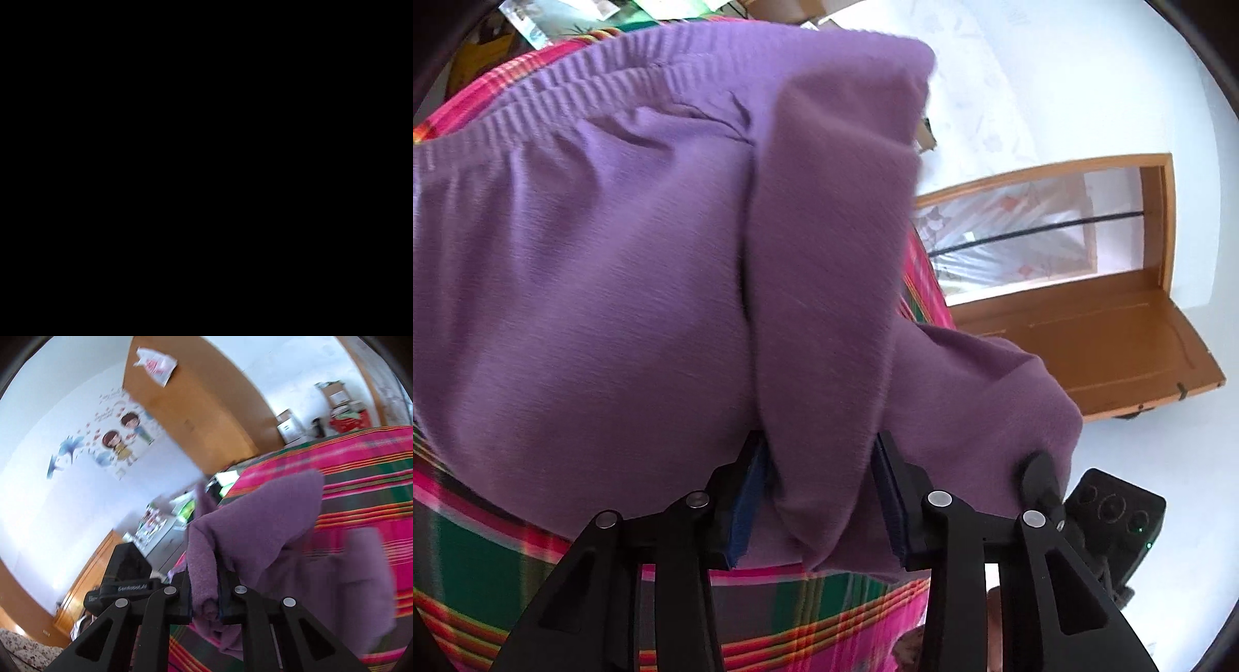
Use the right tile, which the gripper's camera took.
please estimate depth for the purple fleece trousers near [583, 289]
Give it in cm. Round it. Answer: 8 cm, roughly.
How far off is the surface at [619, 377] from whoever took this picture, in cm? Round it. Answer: It's 8 cm away.
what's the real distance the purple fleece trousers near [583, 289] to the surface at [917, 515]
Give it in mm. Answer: It comes to 116 mm.
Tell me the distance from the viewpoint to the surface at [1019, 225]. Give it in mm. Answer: Roughly 1470 mm from the viewpoint.
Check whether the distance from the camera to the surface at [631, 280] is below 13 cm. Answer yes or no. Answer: yes
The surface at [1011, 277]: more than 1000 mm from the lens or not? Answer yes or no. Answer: yes
